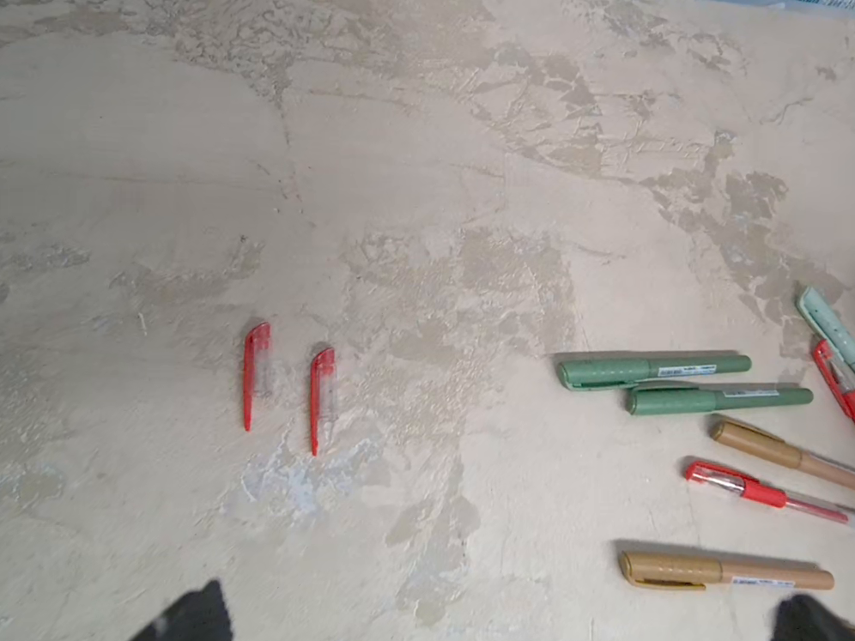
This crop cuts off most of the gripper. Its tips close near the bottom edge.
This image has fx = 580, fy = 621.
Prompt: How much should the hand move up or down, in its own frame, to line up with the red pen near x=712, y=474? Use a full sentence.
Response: The TCP, moving up or down in the tool frame to center on the red pen near x=712, y=474, needs to go 15.4 cm down.

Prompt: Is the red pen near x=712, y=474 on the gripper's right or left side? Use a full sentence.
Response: To center on the red pen near x=712, y=474, the arm must translate right.

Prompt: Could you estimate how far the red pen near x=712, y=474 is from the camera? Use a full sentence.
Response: In camera coordinates, the red pen near x=712, y=474 has a depth of 34.4 cm.

